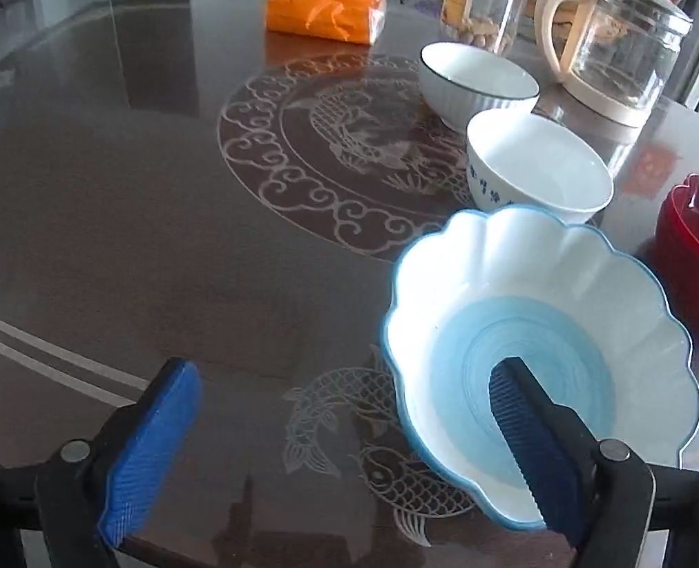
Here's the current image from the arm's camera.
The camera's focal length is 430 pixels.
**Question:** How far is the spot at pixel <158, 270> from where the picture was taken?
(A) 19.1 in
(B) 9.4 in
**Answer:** B

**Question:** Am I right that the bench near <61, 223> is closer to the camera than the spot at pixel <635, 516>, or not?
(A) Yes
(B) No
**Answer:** B

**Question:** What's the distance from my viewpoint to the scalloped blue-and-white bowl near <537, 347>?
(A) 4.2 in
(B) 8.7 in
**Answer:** B

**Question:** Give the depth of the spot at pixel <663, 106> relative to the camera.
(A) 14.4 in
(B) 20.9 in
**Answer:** B

